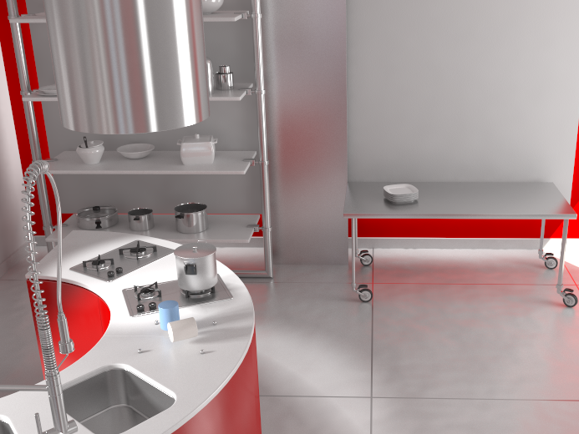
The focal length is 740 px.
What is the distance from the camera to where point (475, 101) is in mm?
5355

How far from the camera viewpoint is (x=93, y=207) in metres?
5.69

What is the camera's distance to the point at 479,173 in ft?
18.2

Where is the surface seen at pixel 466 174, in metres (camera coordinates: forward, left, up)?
(5.55, -1.34, 0.32)

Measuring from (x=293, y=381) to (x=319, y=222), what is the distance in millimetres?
1716

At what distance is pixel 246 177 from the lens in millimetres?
5753

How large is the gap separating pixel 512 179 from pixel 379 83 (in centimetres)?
124

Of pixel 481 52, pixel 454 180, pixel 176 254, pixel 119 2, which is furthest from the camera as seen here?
pixel 454 180

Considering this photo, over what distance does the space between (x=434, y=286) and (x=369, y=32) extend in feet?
6.23

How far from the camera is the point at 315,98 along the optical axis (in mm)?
5408

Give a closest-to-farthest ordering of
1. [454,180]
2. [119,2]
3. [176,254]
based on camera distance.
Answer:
1. [119,2]
2. [176,254]
3. [454,180]

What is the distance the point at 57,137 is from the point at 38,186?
450 mm

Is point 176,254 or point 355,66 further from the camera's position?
point 355,66

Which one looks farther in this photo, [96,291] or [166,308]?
[96,291]

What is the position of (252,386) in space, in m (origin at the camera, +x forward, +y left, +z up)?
(3.06, 0.15, -0.70)

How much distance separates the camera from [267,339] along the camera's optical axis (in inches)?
188

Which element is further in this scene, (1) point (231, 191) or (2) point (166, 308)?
(1) point (231, 191)

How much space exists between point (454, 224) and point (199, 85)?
132 inches

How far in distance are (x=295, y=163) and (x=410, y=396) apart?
2.16 meters

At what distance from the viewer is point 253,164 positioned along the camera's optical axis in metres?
5.36

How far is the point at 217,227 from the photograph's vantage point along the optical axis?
5560 mm

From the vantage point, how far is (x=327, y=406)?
159 inches

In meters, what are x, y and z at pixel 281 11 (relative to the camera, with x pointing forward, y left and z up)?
(5.23, 0.05, 1.44)
